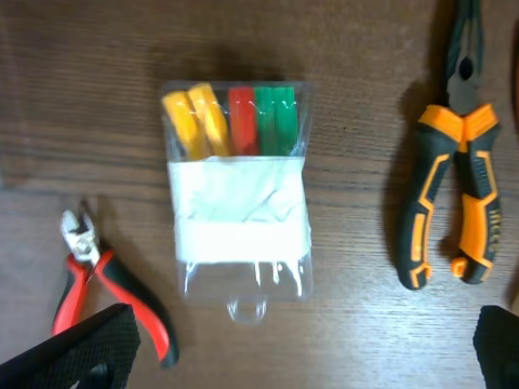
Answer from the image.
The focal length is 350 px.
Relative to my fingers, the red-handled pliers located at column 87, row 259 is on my left.
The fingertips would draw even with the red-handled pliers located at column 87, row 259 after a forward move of 0.084 metres.
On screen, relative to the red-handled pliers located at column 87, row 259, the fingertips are lower.
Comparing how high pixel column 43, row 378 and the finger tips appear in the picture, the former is lower.
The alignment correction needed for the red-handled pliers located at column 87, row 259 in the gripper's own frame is 0.117 metres left and 0.040 metres down.
